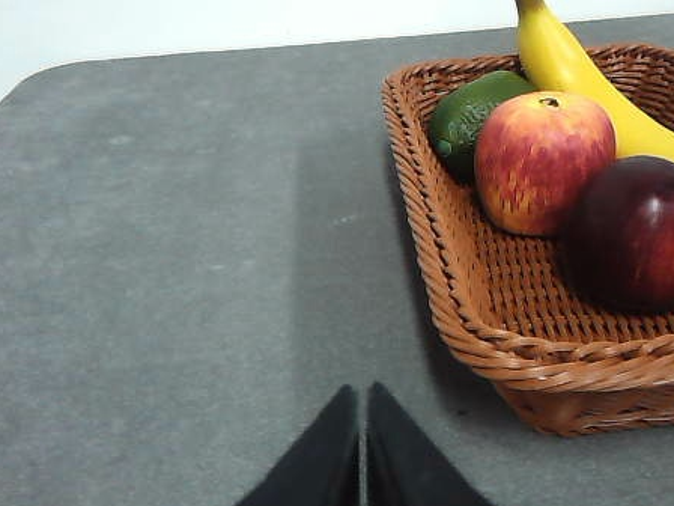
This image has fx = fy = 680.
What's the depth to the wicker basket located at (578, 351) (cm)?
21 centimetres
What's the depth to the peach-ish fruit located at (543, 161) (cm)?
32 centimetres
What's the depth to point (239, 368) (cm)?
31 centimetres
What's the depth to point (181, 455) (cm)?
27 centimetres
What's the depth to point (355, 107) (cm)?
55 centimetres
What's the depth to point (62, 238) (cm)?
41 centimetres
